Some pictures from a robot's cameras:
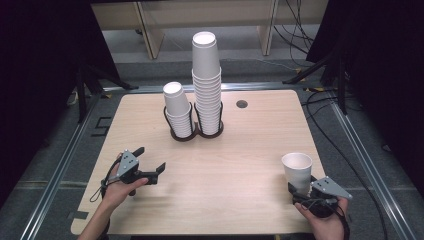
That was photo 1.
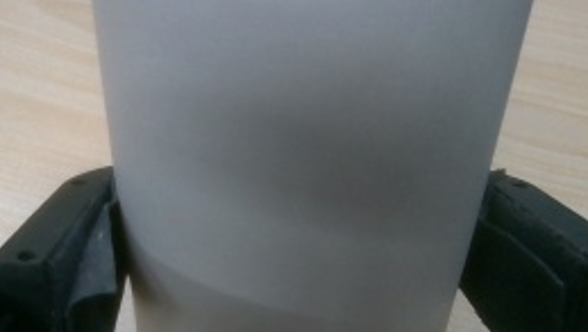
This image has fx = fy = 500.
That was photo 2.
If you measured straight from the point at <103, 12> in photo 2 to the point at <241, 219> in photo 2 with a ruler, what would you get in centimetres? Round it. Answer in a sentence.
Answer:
The straight-line distance between the point at <103, 12> in photo 2 and the point at <241, 219> in photo 2 is 3 cm.
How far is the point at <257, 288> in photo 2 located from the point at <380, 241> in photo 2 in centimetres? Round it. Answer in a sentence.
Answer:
Taking depth into account, the point at <257, 288> in photo 2 and the point at <380, 241> in photo 2 are 2 cm apart.
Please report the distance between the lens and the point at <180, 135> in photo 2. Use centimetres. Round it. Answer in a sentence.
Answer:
In camera coordinates, the point at <180, 135> in photo 2 has a depth of 6 cm.
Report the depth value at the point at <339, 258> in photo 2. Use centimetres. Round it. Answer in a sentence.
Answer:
Looking through the camera, the point at <339, 258> in photo 2 is about 7 cm away.
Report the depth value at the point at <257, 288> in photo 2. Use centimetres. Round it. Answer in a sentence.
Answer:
The point at <257, 288> in photo 2 is at a depth of 7 cm.
